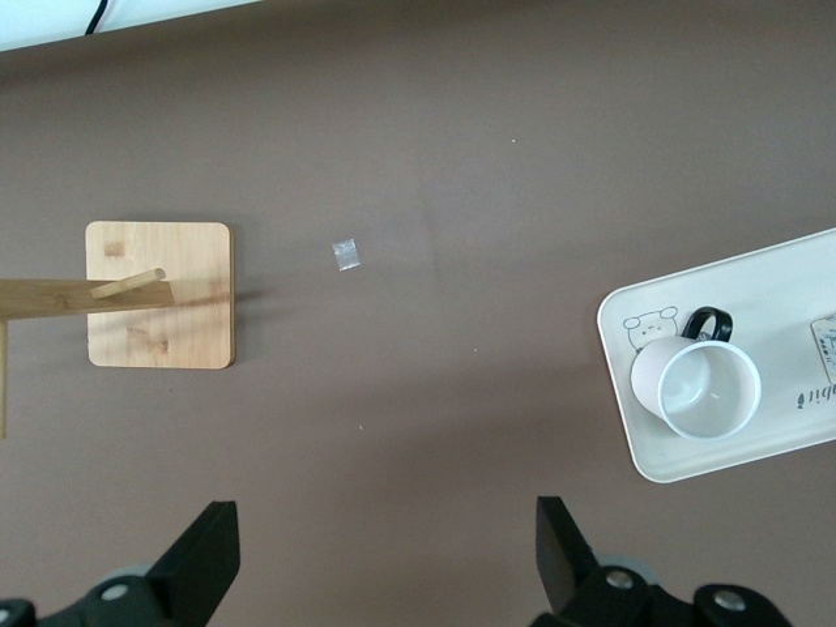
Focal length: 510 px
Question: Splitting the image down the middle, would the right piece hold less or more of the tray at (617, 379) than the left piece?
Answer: more

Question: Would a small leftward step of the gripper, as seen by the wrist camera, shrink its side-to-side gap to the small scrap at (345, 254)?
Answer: yes

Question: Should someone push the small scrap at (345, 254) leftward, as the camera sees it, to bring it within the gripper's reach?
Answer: no

